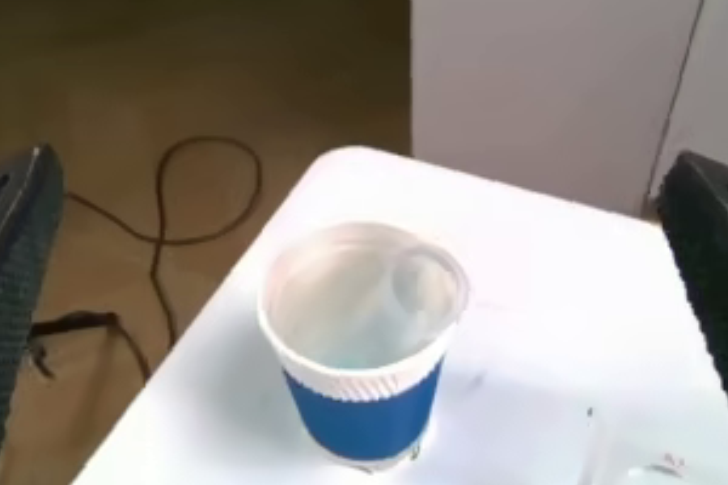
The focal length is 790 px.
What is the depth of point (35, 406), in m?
1.270
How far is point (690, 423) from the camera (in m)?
0.337
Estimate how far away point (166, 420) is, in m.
0.371
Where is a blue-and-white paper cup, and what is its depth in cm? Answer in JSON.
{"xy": [362, 301], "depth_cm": 29.9}
